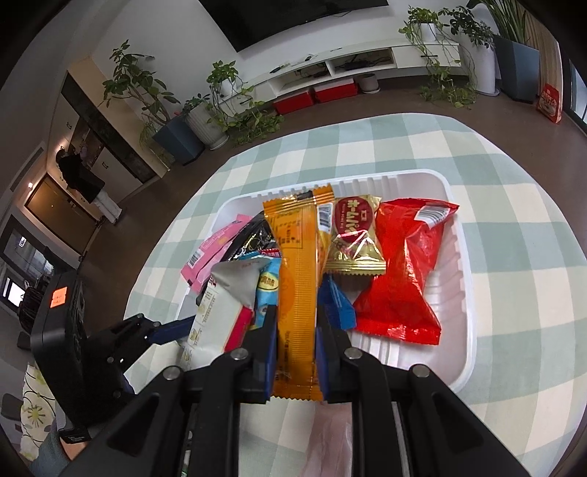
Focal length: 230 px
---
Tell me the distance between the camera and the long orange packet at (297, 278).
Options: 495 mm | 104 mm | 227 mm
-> 104 mm
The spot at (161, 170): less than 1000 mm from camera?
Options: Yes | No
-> No
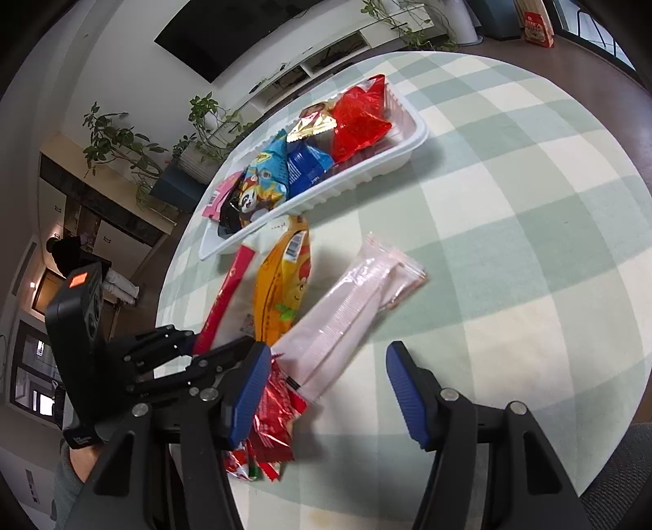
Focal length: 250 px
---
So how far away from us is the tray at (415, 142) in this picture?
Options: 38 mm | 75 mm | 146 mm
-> 146 mm
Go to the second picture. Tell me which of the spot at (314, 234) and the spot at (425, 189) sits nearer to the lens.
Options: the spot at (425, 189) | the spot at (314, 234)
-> the spot at (425, 189)
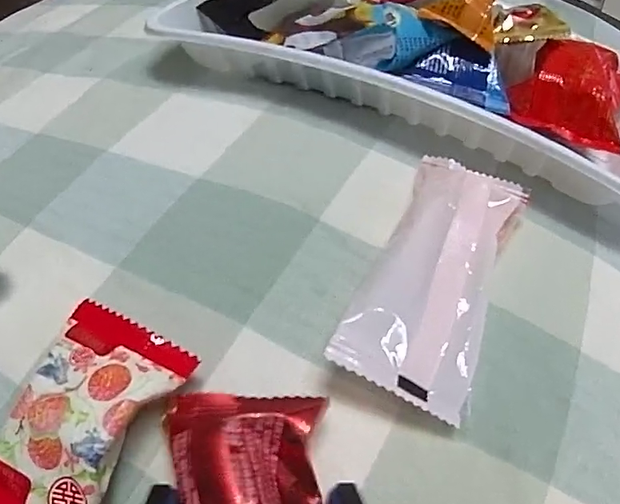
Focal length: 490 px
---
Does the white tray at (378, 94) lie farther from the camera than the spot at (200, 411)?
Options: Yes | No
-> Yes
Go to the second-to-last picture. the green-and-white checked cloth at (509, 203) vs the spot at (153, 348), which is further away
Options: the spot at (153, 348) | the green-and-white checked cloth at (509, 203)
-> the spot at (153, 348)
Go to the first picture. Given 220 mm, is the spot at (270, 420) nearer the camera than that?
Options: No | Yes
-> Yes
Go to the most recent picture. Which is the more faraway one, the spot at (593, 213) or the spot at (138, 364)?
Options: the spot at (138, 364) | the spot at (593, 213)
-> the spot at (593, 213)
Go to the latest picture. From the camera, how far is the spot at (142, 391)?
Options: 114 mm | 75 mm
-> 114 mm
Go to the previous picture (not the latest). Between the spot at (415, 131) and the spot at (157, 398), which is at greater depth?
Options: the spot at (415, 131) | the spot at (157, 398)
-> the spot at (415, 131)
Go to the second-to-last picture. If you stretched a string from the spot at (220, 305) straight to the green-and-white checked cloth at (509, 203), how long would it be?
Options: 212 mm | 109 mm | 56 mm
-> 212 mm
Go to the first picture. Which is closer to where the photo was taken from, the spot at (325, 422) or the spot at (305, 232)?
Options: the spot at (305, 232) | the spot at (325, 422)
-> the spot at (305, 232)
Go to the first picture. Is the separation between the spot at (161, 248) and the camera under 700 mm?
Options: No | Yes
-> Yes
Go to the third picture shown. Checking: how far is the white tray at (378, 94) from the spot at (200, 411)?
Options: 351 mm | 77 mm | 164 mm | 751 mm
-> 164 mm
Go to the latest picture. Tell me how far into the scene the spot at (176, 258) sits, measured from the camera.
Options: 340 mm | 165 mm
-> 165 mm
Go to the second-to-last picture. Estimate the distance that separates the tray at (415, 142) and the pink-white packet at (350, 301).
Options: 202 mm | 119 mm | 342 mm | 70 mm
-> 119 mm
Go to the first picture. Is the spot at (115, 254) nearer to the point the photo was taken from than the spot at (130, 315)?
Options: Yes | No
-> No
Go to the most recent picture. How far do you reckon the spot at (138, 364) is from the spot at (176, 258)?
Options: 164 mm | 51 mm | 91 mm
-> 51 mm
